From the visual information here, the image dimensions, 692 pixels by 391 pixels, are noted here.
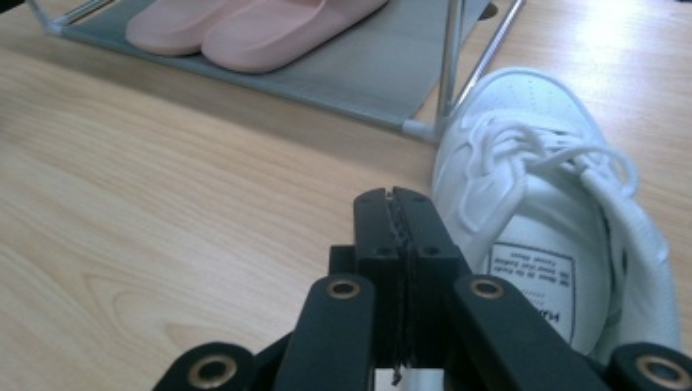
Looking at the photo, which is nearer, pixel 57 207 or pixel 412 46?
pixel 57 207

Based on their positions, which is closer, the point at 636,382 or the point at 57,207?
the point at 636,382

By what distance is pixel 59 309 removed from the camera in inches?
9.64

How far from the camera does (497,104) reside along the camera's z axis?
0.236 m

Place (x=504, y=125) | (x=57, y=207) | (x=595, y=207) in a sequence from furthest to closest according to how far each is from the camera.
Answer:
(x=57, y=207)
(x=504, y=125)
(x=595, y=207)

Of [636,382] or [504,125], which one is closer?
[636,382]

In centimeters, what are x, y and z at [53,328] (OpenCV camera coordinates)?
(-16.9, 7.7, 23.8)

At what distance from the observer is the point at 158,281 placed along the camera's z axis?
0.252 metres

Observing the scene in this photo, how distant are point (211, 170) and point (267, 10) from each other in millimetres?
189

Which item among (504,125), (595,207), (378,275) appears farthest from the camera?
(504,125)

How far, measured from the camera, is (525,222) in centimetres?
17.6

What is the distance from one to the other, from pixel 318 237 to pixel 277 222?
0.104ft

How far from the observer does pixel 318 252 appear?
255mm

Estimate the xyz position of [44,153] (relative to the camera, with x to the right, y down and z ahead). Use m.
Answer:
(-0.249, -0.035, 0.341)

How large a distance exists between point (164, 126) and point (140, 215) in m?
0.096

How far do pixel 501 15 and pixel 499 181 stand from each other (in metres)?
0.314

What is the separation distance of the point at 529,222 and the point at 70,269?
0.272 meters

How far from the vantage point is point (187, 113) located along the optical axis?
35.9cm

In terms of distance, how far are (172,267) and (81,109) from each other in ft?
0.715

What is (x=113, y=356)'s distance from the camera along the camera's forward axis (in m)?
0.223

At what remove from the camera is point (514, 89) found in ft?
0.810

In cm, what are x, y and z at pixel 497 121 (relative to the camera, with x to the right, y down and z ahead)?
(8.0, -3.9, 21.5)

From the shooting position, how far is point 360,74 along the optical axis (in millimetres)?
369
